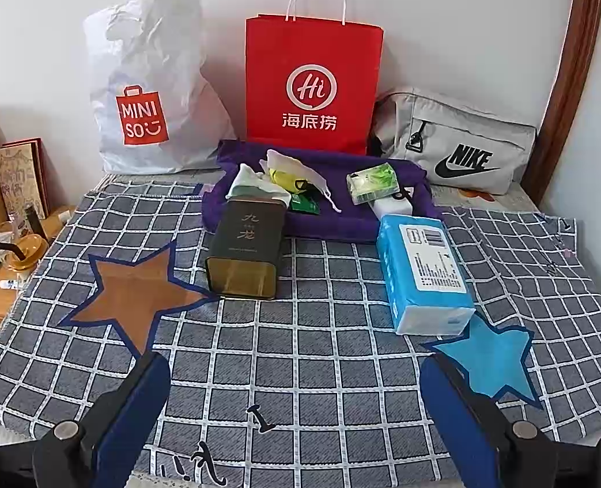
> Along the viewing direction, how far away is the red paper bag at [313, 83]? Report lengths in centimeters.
56.0 centimeters
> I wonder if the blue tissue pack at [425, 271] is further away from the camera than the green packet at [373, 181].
No
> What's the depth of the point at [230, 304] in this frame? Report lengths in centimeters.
40.0 centimeters
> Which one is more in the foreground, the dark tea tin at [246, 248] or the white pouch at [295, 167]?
The dark tea tin
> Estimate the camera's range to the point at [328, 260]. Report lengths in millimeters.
468 millimeters
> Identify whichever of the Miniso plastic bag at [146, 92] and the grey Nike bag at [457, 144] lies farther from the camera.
The grey Nike bag
